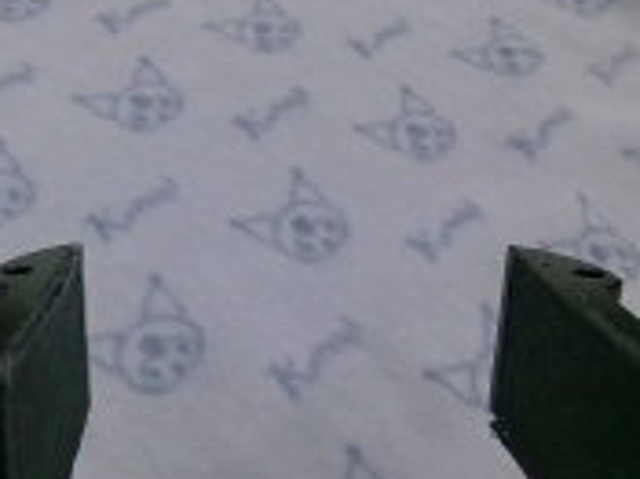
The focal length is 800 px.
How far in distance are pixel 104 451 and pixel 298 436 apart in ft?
0.14

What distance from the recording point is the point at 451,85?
267 millimetres

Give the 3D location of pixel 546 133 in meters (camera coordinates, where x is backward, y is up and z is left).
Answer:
(-0.260, 0.033, -0.069)

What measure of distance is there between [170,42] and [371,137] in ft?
0.23

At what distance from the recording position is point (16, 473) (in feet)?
0.23

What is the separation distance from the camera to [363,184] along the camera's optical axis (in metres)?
0.23

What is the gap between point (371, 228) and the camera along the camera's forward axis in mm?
220

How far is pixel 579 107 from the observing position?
0.27m

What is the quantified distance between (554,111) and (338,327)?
117 mm

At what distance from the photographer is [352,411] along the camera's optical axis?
18.4 cm

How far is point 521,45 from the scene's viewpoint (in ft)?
0.95

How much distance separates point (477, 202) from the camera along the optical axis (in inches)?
9.24

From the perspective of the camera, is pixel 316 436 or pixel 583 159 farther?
pixel 583 159

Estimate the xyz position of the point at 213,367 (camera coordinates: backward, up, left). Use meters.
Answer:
(-0.184, -0.030, 0.025)

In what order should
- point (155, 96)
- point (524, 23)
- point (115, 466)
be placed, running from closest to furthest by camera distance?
1. point (115, 466)
2. point (155, 96)
3. point (524, 23)

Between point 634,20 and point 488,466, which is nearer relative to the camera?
point 488,466

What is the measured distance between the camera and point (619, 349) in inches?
3.23

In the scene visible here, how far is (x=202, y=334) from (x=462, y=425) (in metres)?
0.06

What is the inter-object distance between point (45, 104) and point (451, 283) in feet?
0.41

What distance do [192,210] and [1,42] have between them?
82 millimetres

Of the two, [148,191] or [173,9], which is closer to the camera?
[148,191]

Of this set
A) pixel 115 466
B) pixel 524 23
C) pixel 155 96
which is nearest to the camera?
pixel 115 466

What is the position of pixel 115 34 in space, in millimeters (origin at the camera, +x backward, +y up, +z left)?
(-248, 65, 65)
